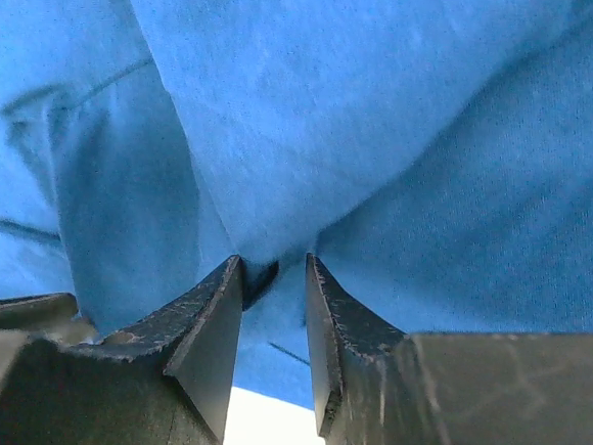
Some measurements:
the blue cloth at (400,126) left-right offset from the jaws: Right: 1.5 inches
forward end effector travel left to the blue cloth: 0.5 inches
